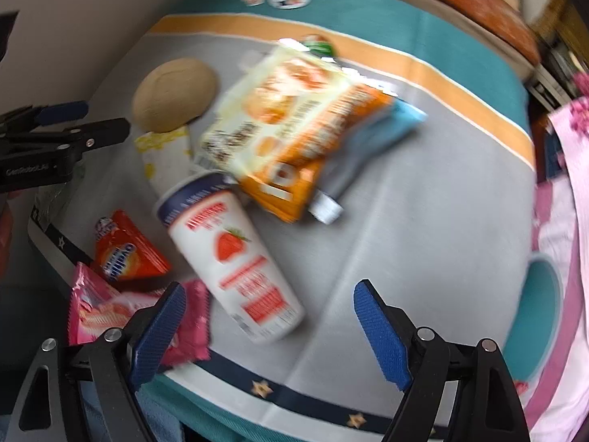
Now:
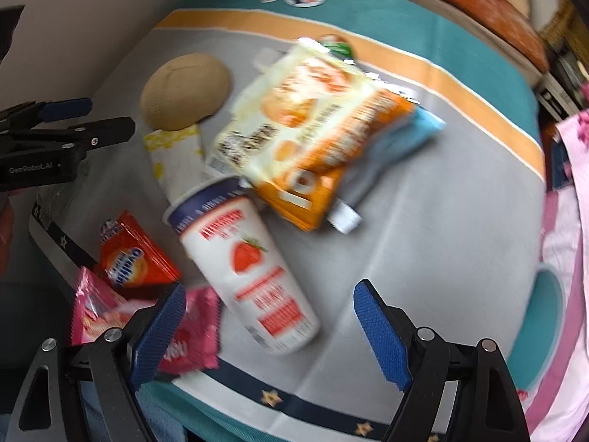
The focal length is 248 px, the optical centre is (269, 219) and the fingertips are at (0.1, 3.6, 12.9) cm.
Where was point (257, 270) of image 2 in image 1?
[239, 259]
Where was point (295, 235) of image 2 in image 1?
[279, 228]
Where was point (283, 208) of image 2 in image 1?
[265, 200]
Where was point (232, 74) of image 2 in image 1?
[218, 77]
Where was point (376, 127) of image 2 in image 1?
[353, 120]
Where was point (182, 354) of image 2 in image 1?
[174, 345]
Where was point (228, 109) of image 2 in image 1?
[214, 110]
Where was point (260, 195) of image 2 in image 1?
[244, 189]
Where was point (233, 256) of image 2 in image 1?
[217, 246]
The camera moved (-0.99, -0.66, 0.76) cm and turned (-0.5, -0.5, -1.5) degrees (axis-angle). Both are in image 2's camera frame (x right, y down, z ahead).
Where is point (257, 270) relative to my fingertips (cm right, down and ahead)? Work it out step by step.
Match in image 1: (239, 259)
Lens distortion: small
Without the rotation = (239, 259) rotated by (0.5, 0.5, 1.5) degrees = (240, 256)
Disparity in x = 240 − 257 = -17 px
Pixels from centre = 240 − 269 = -29 px
Depth = (focal length × move right − pixels from centre × move ahead) ÷ disparity = (248 × (-0.99) − (-29) × 0.76) ÷ (-17) = (-245.52 − (-22.04)) ÷ (-17) = -223.48 ÷ (-17) = 13.1 cm
Right of the camera = (x − centre x) × depth ÷ focal length = (257 − 269) × 13.1 ÷ 248 = -0.6 cm
Down from the camera = (y − centre y) × depth ÷ focal length = (270 − 219) × 13.1 ÷ 248 = 2.7 cm
Offset = (right, down, depth) − fingertips = (-0.6, 2.7, 13.1) − (0.1, 3.6, 12.9) = (-0.7, -0.9, 0.2) cm
Would the fingertips close on that exact spot? yes
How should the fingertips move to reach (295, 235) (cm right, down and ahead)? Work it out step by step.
Match in image 1: (279, 228)
Lens distortion: small
Without the rotation = (279, 228) rotated by (0.5, 0.5, 1.5) degrees = (281, 226)
Disparity in x = 281 − 295 = -14 px
Pixels from centre = 281 − 269 = 12 px
Depth = (focal length × move right − pixels from centre × move ahead) ÷ disparity = (248 × (-0.99) − 12 × 0.76) ÷ (-14) = (-245.52 − 9.12) ÷ (-14) = -254.64 ÷ (-14) = 18.2 cm
Right of the camera = (x − centre x) × depth ÷ focal length = (295 − 269) × 18.2 ÷ 248 = 1.9 cm
Down from the camera = (y − centre y) × depth ÷ focal length = (235 − 219) × 18.2 ÷ 248 = 1.2 cm
Offset = (right, down, depth) − fingertips = (1.9, 1.2, 18.2) − (0.1, 3.6, 12.9) = (1.8, -2.4, 5.3) cm
Would the fingertips close on that exact spot? no
